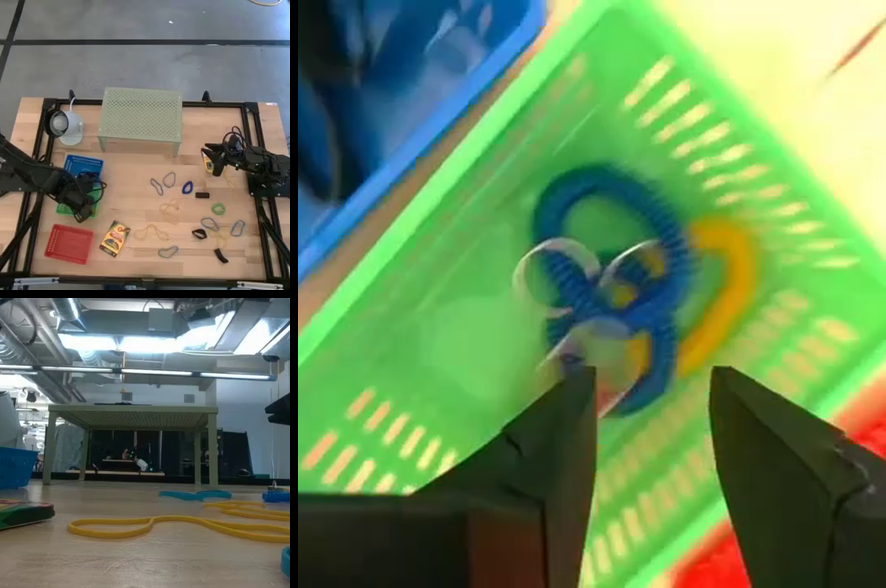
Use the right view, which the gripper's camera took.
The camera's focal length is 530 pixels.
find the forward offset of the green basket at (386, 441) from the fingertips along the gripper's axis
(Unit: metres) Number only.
0.048

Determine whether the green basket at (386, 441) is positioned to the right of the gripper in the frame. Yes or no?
No

